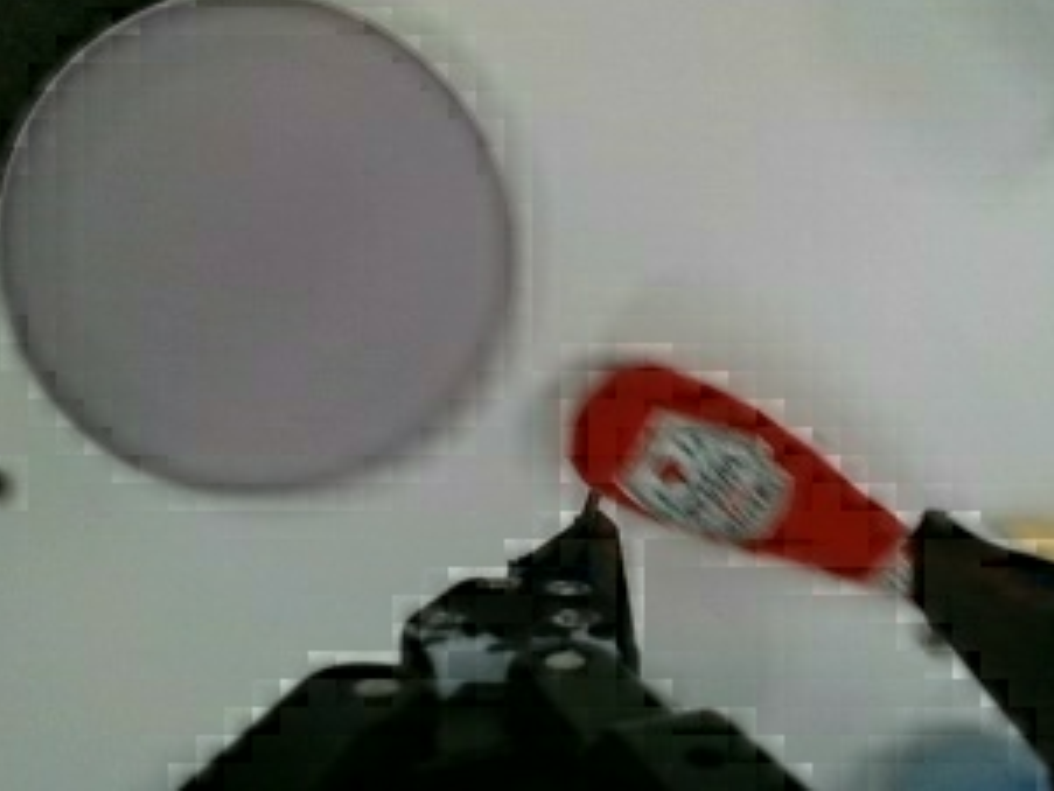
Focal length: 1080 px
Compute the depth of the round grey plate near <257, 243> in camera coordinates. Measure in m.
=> 0.501 m
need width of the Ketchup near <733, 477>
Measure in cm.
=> 6.4 cm
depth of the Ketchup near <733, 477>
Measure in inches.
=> 20.2 in
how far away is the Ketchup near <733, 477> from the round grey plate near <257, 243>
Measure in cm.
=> 24.9 cm
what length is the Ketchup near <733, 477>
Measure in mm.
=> 164 mm
